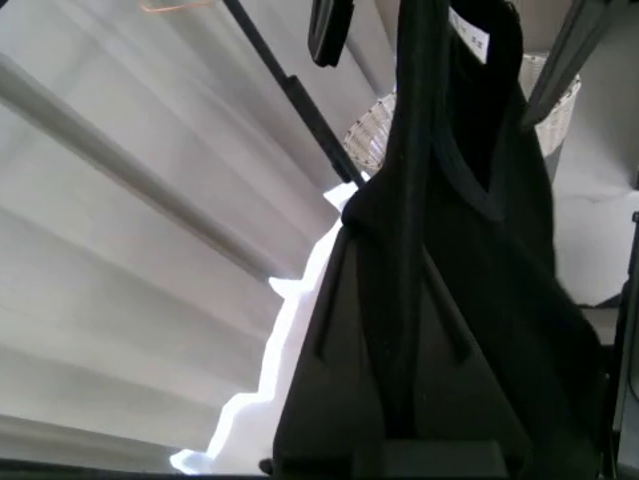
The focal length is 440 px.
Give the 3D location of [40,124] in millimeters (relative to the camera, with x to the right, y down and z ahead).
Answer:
(-539, -223, 856)

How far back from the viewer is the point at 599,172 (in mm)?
1198

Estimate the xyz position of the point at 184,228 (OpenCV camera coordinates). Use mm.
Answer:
(-351, -30, 1145)

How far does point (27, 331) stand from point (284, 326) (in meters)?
0.696

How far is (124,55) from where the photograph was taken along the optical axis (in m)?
0.944

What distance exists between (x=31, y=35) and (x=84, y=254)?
43.5cm

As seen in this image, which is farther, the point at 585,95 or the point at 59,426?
the point at 585,95

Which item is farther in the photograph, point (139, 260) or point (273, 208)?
point (273, 208)

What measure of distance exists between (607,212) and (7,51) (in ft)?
4.614

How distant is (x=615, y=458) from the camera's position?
295mm

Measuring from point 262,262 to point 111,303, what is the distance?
47.5cm

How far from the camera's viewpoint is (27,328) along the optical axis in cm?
91.4

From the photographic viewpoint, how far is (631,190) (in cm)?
113.6

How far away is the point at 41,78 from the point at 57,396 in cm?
68.1

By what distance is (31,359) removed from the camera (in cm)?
93.5

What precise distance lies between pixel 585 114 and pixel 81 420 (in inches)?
64.48

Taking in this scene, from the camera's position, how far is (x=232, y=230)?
1.261 m

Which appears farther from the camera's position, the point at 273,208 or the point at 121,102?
the point at 273,208

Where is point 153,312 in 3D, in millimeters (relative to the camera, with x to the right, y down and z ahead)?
(-425, 187, 1130)

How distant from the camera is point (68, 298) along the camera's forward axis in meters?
0.963

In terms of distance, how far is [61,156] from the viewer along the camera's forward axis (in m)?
0.894
